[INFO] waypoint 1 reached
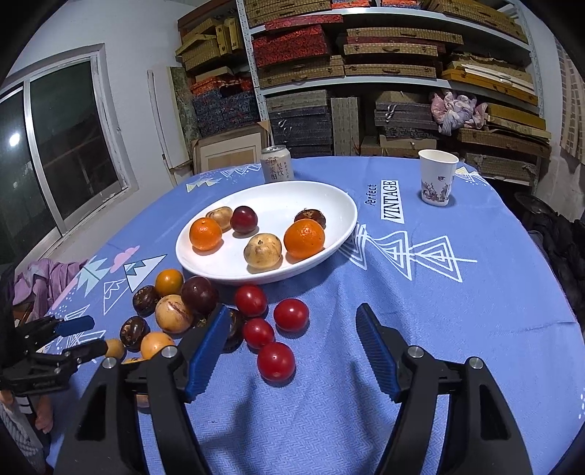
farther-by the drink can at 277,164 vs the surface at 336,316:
0.24 m.
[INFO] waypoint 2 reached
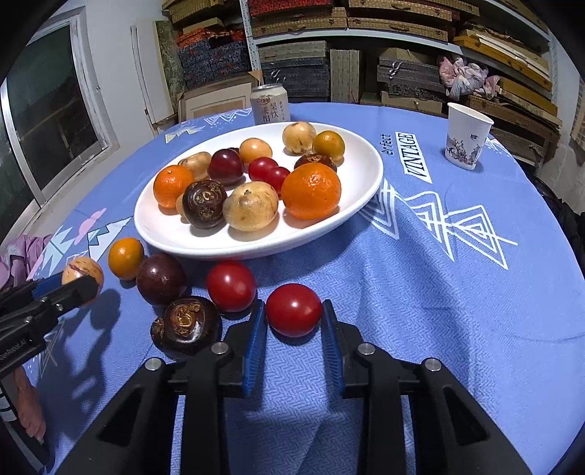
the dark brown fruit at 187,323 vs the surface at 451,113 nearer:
The dark brown fruit at 187,323.
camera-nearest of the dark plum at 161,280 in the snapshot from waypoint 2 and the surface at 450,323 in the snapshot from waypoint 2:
The surface at 450,323 in the snapshot from waypoint 2.
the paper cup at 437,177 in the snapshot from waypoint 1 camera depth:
0.29 m.
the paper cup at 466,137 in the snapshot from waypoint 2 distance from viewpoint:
0.20 m.
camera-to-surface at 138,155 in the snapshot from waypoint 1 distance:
1.13 m.
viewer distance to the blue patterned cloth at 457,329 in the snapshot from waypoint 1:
0.15 m.
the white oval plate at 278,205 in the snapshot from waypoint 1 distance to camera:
0.39 m.
